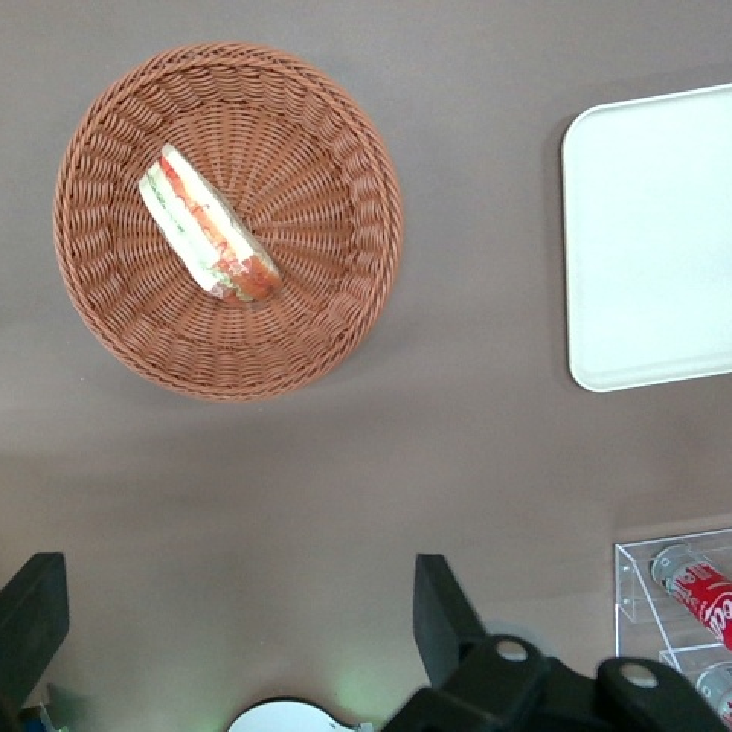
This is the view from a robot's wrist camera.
> If the arm reached for the image centre instead of the sandwich, which way would it need to shift to reach the sandwich, left or right?
(a) right
(b) left
b
> Is it a mistake to think the basket seen at x=317, y=307 is larger in real life than the sandwich?
(a) yes
(b) no
b
> Imagine arms parked at each side of the frame. Which arm, right or left, would need to stretch less to reach the sandwich?
(a) left
(b) right
a
